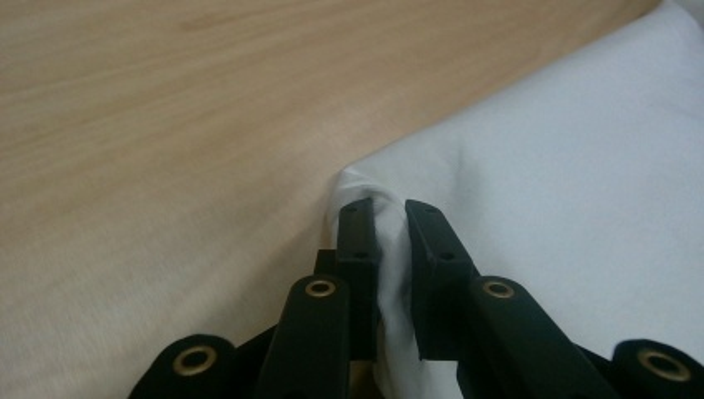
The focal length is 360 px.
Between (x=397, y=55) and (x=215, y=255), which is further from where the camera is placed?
(x=397, y=55)

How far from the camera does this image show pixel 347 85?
0.15 meters

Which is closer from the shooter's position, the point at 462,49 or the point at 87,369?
the point at 87,369

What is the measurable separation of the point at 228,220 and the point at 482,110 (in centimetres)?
10.9

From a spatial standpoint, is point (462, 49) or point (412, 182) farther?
point (462, 49)

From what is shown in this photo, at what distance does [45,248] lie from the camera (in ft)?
0.32

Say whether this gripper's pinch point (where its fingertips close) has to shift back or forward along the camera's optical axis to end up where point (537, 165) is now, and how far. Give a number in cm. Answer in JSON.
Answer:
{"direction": "forward", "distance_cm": 1.9}

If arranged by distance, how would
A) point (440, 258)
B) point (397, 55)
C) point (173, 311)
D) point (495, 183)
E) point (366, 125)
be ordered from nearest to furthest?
point (440, 258), point (173, 311), point (495, 183), point (366, 125), point (397, 55)

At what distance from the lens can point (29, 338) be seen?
0.09 meters

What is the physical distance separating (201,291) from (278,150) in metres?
0.05

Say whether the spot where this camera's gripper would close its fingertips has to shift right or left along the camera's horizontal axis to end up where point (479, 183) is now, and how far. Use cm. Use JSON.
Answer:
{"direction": "right", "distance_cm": 3.2}

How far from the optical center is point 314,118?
139 mm

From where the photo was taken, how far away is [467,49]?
18.0 centimetres

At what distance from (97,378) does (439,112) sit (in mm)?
144

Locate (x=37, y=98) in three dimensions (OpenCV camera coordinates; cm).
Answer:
(-10.7, -3.4, 12.1)

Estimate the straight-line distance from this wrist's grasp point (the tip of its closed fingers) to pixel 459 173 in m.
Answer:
0.03

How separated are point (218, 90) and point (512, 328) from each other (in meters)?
0.13

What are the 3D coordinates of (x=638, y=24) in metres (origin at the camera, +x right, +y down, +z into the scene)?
(0.173, -0.106, 0.216)

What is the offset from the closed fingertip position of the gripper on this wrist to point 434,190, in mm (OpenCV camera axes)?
(17, -11, 2)

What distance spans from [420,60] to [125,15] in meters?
0.13

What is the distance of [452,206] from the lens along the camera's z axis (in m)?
0.11

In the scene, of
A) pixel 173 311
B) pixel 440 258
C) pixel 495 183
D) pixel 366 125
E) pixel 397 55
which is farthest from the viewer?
pixel 397 55

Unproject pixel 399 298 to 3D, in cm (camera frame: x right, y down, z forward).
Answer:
(1.1, 2.3, 8.5)

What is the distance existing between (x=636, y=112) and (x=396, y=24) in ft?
0.40

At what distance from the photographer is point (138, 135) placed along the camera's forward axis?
12.1 cm

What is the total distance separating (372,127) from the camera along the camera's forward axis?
14.2cm

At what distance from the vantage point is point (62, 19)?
141 millimetres
